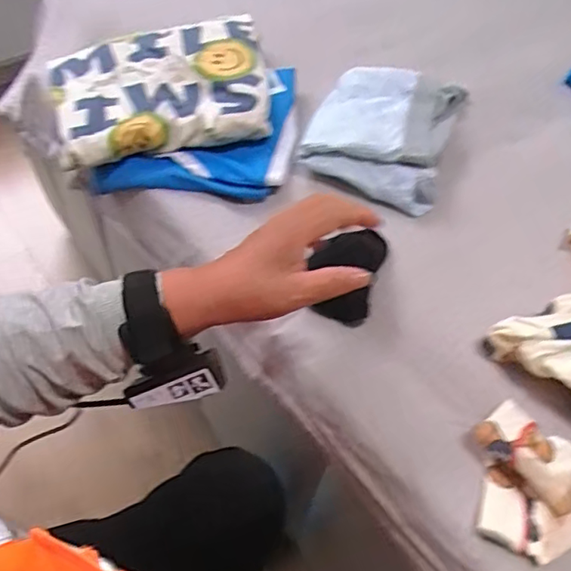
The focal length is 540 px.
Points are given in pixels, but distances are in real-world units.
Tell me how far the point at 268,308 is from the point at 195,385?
80 mm

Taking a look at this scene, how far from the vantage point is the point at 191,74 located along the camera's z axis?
0.613 m

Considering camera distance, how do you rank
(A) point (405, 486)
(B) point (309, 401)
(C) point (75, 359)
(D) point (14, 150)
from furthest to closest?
(D) point (14, 150), (B) point (309, 401), (A) point (405, 486), (C) point (75, 359)

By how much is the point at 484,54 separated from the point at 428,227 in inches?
17.06

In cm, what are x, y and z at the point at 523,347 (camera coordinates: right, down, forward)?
(19.2, 5.0, 43.7)

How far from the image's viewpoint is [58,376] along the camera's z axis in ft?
1.139

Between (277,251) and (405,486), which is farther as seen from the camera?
(405,486)

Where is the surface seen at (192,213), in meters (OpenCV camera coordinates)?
(-0.097, -0.076, 0.567)

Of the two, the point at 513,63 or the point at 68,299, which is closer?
the point at 68,299

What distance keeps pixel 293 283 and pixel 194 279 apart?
6.8cm

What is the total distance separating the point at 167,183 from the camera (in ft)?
1.900

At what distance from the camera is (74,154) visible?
1.858 ft

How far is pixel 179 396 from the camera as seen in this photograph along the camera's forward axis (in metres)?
0.393

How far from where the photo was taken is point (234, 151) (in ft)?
1.965

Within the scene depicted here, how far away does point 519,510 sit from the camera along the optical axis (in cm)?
39.2

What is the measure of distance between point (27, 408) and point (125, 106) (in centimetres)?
37.3

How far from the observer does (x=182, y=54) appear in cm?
64.4

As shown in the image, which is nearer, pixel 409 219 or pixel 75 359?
pixel 75 359

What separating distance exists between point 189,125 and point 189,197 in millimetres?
79

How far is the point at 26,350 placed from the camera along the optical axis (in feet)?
1.106

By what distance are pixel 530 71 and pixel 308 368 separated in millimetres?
654

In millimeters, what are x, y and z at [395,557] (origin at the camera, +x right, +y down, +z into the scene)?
(160, 397, 787)

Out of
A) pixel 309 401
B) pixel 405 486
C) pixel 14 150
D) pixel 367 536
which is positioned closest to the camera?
pixel 405 486
